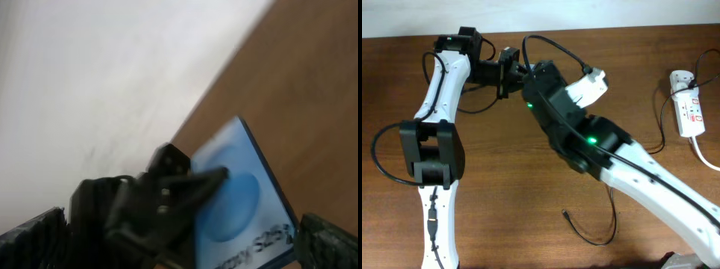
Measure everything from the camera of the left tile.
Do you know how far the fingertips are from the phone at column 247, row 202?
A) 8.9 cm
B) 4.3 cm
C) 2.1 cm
A
